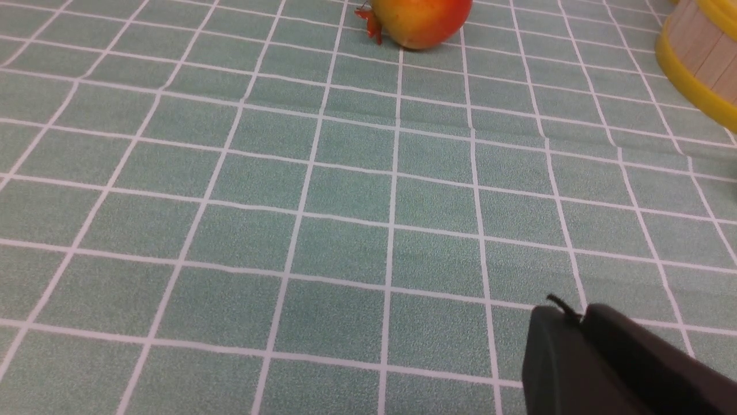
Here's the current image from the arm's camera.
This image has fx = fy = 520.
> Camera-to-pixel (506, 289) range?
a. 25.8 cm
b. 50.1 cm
a
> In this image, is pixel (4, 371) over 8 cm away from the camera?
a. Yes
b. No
a
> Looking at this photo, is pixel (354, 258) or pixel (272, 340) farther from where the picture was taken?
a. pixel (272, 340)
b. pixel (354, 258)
b
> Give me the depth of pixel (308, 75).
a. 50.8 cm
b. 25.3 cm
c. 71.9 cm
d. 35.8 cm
d
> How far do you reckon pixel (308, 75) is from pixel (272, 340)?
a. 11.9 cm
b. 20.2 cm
b
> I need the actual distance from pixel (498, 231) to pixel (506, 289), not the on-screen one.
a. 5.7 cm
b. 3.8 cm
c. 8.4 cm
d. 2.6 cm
b
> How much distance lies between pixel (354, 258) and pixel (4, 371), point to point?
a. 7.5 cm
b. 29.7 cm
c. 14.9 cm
c
